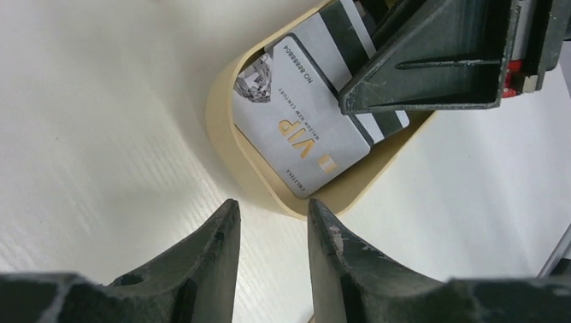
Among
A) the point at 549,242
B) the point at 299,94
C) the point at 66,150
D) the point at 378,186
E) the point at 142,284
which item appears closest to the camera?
the point at 142,284

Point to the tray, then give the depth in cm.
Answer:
[219, 117], 18.6 cm

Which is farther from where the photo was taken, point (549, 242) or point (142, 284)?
point (549, 242)

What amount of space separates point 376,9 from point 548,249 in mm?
342

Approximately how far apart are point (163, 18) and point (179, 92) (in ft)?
0.132

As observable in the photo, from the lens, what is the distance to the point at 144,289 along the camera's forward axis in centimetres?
6.4

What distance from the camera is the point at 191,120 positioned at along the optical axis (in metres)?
0.203

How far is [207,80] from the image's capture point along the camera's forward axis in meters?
0.209

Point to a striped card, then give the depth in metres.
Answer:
(345, 27), 0.202 metres

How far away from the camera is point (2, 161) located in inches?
6.24

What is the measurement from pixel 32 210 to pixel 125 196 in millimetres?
40

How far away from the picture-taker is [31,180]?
0.164m

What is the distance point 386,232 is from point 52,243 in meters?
0.217

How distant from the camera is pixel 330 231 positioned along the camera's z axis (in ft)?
0.341

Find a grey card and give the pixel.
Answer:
[294, 130]

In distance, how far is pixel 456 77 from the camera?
189 millimetres

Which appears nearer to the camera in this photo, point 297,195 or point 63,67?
point 63,67

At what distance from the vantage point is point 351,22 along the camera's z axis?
200 millimetres

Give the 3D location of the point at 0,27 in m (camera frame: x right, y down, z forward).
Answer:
(-0.126, -0.059, 0.159)

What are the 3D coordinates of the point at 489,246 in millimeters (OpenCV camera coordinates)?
(192, 80, 350)
